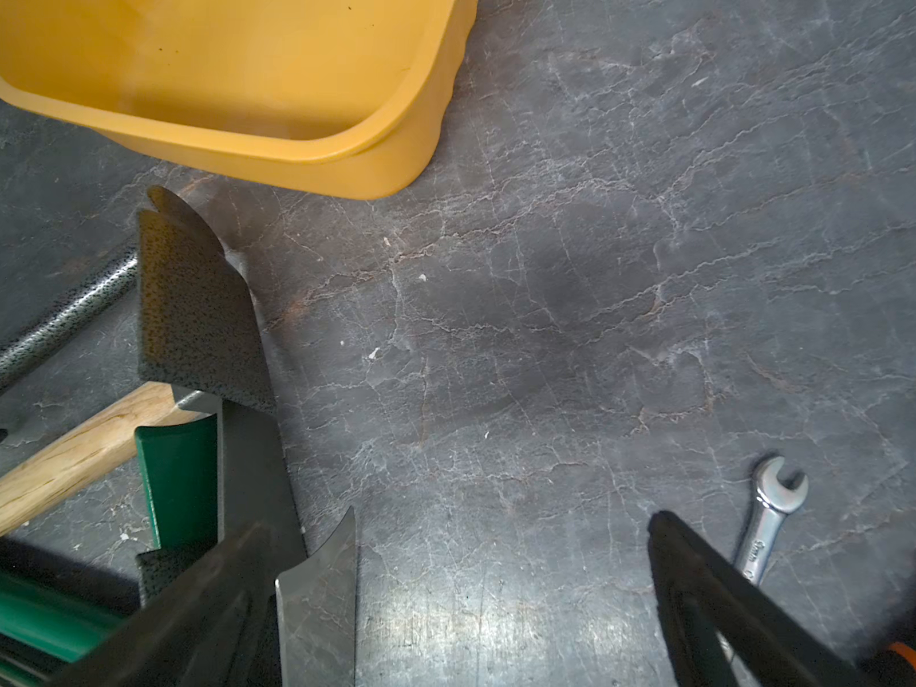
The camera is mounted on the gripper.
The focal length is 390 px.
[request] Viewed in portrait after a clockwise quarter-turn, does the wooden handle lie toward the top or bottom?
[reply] Top
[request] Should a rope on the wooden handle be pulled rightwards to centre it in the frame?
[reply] Yes
